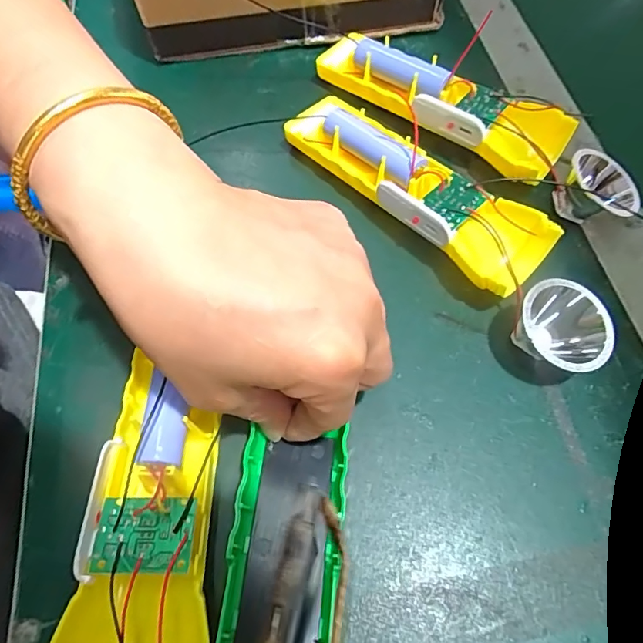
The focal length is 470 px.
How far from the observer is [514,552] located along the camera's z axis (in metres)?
0.197

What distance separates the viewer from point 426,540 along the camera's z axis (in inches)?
7.84

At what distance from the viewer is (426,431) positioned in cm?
22.0

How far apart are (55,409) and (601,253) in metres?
0.302

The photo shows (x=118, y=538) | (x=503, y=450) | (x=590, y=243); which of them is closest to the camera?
(x=118, y=538)

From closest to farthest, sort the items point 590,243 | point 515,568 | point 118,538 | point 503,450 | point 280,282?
point 280,282, point 118,538, point 515,568, point 503,450, point 590,243

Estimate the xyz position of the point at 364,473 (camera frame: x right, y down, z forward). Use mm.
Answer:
(19, 69, 213)

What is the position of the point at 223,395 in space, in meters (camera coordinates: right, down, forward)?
(-0.033, 0.024, 0.155)

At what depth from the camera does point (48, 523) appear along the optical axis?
201 millimetres

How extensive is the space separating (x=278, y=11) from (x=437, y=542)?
33.2 cm

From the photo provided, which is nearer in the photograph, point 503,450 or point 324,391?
point 324,391

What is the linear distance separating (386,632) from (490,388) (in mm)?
115

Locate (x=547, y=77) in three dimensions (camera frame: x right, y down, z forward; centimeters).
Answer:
(16.4, -17.7, 34.1)

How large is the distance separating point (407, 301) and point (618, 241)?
0.132 metres

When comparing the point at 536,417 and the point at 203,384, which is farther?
the point at 536,417

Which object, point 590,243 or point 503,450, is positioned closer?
point 503,450

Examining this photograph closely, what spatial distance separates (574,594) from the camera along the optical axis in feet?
0.626

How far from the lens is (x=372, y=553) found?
19.8 centimetres

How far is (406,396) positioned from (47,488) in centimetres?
16.7

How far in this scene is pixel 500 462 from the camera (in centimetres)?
21.4

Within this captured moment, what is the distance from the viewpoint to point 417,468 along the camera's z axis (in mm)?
213

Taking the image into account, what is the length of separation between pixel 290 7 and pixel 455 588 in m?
0.351

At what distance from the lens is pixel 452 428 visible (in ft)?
0.722
